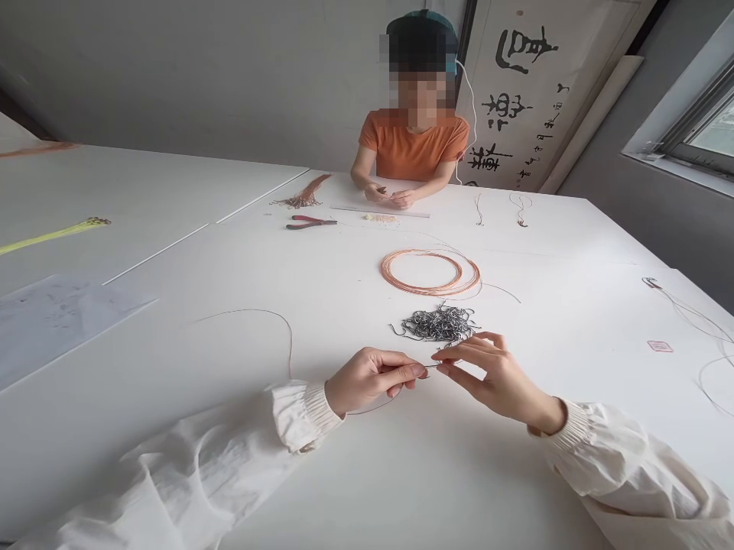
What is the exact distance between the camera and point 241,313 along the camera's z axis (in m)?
0.461

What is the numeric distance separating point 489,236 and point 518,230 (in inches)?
4.87

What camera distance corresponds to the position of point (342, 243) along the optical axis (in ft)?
2.043

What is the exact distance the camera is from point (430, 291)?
46.2 cm

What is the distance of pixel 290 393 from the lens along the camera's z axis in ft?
0.907

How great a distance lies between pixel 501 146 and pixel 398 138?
1051 millimetres

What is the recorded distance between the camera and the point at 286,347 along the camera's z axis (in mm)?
403

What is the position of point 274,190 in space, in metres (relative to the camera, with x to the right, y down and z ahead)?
(-0.297, -0.375, 0.904)

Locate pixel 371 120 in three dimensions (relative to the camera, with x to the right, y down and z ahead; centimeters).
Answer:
(1.8, -68.3, 82.1)

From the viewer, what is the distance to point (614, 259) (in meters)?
0.523

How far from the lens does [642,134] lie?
809mm

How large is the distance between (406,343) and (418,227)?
447mm

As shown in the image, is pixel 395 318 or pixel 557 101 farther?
pixel 557 101

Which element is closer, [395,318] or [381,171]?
[395,318]

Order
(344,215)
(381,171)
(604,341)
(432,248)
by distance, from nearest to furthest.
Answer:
1. (604,341)
2. (432,248)
3. (344,215)
4. (381,171)

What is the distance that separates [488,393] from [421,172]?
0.996 m

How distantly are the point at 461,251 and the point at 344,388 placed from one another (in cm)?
45.7

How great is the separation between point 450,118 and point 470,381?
100.2 cm

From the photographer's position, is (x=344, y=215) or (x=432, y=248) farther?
(x=344, y=215)

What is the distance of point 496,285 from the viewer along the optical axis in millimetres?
465

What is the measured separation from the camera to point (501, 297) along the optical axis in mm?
437

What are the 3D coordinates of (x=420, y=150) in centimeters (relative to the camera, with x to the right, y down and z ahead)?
(19.3, -59.5, 84.5)

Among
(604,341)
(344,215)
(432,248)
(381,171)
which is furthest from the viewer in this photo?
(381,171)
